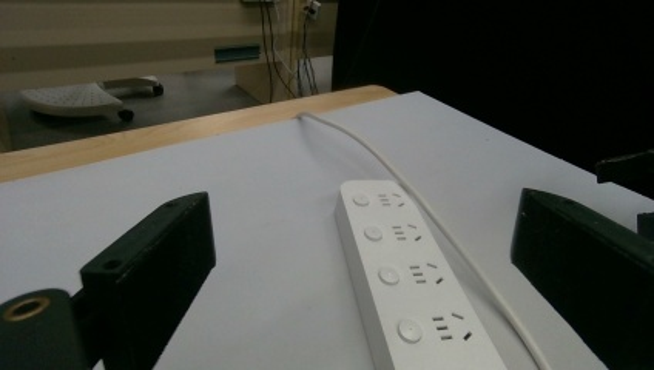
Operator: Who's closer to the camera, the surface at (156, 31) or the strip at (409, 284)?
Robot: the strip at (409, 284)
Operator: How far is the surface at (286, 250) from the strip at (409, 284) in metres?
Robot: about 0.106 m
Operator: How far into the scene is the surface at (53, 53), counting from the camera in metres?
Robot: about 1.075 m
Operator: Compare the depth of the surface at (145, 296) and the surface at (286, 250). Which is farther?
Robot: the surface at (286, 250)
